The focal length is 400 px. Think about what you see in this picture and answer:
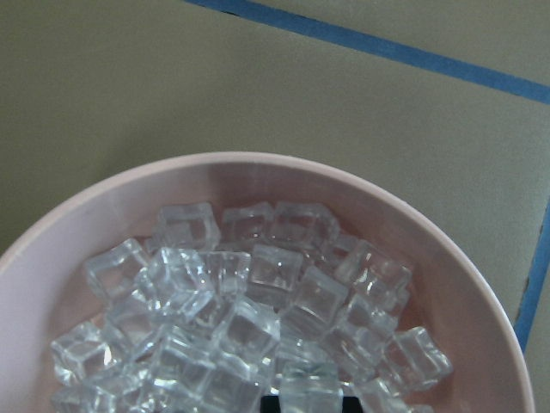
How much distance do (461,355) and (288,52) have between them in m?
0.176

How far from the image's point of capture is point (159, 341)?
0.168m

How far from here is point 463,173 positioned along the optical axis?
231 mm

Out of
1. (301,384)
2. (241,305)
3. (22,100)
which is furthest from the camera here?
(22,100)

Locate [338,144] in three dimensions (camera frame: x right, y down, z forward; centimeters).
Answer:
(3.6, -3.5, 22.8)

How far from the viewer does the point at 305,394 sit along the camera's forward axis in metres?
0.141

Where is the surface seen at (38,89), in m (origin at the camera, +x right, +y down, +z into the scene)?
(-0.134, -0.065, 0.224)

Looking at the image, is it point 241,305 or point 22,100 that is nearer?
point 241,305

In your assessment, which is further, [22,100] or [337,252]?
[22,100]

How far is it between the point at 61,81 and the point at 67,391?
0.533 ft

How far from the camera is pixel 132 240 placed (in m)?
0.181

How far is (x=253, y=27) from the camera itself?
0.226m

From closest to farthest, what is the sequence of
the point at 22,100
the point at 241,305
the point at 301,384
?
the point at 301,384, the point at 241,305, the point at 22,100

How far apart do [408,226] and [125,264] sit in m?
0.122

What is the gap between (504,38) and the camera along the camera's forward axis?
0.231 meters

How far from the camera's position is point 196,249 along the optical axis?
7.03 inches

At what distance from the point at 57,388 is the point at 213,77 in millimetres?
174

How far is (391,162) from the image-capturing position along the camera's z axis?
230 millimetres

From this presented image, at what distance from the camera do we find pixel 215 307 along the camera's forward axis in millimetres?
168

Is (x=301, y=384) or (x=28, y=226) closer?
(x=301, y=384)

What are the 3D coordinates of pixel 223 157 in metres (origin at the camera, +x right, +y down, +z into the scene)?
(-0.017, -0.015, 0.128)

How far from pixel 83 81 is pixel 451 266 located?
0.211 metres

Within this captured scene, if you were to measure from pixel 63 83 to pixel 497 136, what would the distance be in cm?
25.1
